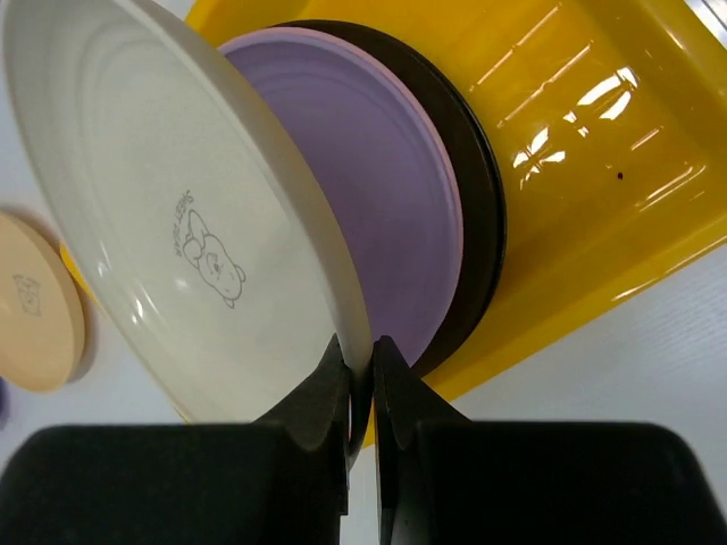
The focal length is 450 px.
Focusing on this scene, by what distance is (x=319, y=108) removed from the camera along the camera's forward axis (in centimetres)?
22.1

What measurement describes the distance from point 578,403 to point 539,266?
0.089 m

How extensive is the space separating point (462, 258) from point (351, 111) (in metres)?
0.089

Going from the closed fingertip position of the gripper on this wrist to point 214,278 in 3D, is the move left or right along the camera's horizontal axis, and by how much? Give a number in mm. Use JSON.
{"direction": "left", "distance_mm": 61}

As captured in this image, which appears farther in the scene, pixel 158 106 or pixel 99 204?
pixel 99 204

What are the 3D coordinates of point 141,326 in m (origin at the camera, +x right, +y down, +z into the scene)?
(-0.114, 0.024, 0.221)

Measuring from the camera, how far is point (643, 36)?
17.9 cm

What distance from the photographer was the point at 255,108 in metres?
0.102

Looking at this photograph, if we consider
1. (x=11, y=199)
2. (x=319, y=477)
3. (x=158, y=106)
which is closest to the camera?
(x=319, y=477)

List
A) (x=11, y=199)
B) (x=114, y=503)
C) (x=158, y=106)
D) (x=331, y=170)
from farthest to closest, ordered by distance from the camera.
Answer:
(x=11, y=199) → (x=331, y=170) → (x=158, y=106) → (x=114, y=503)

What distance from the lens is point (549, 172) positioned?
9.42 inches

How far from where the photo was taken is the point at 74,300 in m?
0.427

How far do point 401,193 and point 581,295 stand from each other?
0.095 metres

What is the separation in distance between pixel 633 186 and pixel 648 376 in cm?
10.6

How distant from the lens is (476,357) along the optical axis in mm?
230

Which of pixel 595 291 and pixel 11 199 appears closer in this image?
pixel 595 291

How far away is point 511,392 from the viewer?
0.284m

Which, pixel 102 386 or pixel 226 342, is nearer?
pixel 226 342

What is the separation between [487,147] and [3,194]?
18.76 inches

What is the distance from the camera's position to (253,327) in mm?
177

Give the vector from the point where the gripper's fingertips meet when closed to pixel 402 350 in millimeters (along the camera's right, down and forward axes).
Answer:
(19, 16, 81)

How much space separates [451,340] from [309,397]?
15.8cm

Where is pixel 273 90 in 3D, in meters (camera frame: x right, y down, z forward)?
(-0.050, -0.095, 0.226)

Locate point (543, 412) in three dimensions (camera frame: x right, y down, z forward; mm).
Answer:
(108, 84, 279)

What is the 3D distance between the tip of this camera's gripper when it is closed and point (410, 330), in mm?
82

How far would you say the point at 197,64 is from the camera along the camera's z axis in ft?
0.317

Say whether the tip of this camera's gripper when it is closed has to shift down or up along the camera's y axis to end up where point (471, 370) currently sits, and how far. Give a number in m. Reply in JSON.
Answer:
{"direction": "down", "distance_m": 0.025}
